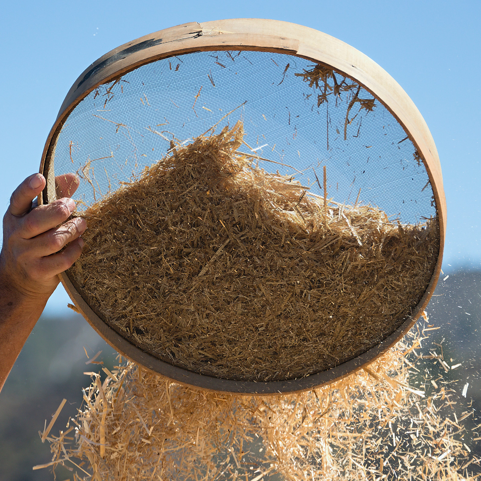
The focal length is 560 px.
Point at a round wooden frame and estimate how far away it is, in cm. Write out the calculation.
Location: (252, 42)
Edge pixels: (238, 19), (278, 390)
Span in pixels = sqrt((278 - 238)**2 + (390 - 19)**2) = 373 px
True span ~ 41.0 cm
Distance from the camera = focal length * true span / span in pixels = 560 * 41.0 / 373 = 61.6 cm
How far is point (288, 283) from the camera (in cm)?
69.6
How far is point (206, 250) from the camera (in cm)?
69.4
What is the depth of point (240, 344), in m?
0.735
